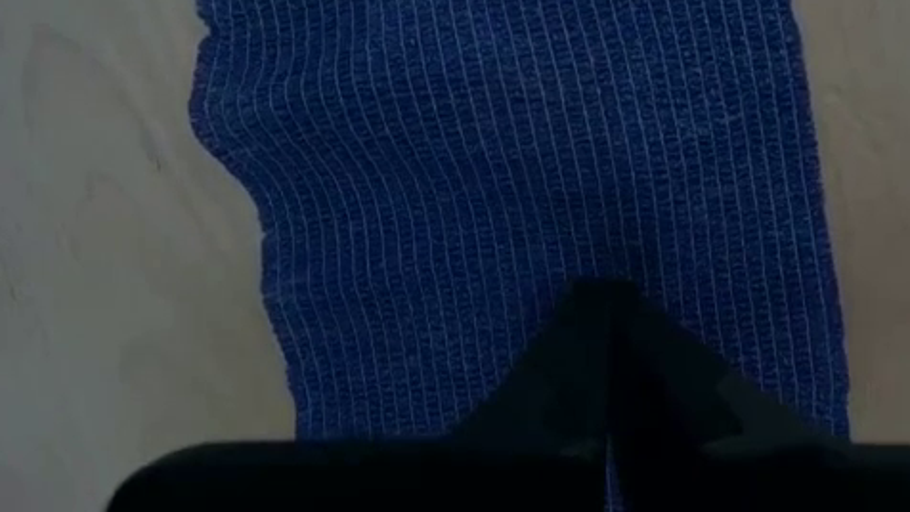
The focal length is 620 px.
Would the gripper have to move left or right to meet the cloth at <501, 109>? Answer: left
